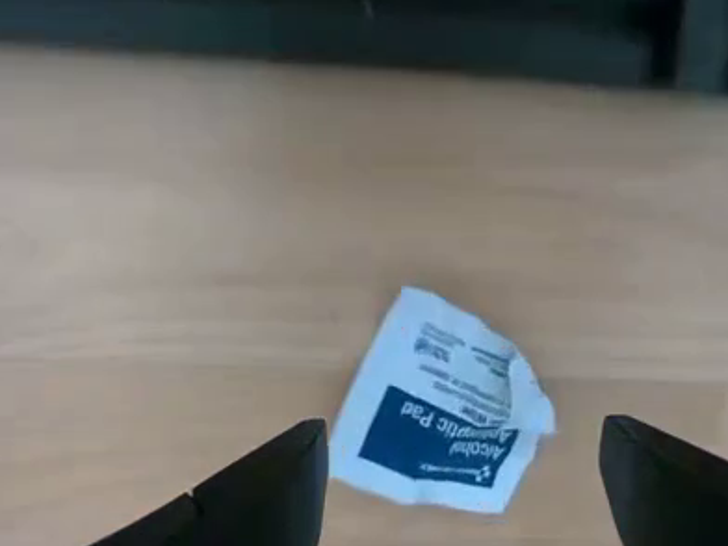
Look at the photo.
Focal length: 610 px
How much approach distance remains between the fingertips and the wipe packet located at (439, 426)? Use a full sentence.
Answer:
Depth-wise, along the approach, the wipe packet located at (439, 426) lies in front of the fingers by 1.1 in.
